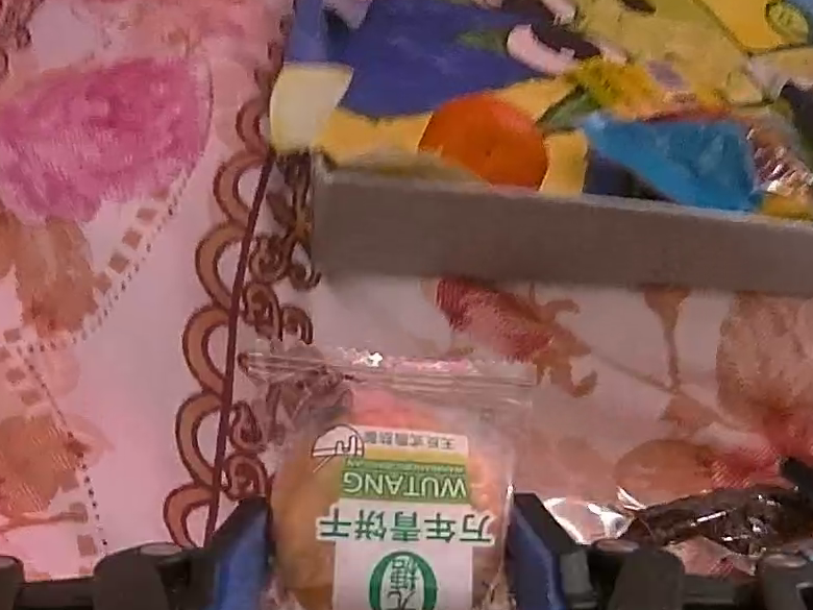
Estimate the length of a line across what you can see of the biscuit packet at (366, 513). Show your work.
True size ≈ 4.3 cm
Edges: (271, 512), (507, 515)
Apparent size = √((507 - 271)² + (515 - 512)²) = 236 px
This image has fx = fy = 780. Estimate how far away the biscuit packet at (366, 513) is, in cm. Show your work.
Distance = focal length × true size / apparent size = 780 × 4.3 / 236 = 14.2 cm
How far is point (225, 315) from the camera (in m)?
0.215
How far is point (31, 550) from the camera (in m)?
0.175
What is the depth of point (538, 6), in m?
0.339
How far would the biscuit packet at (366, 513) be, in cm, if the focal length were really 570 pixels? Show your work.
Distance = focal length × true size / apparent size = 570 × 4.3 / 236 = 10.4 cm
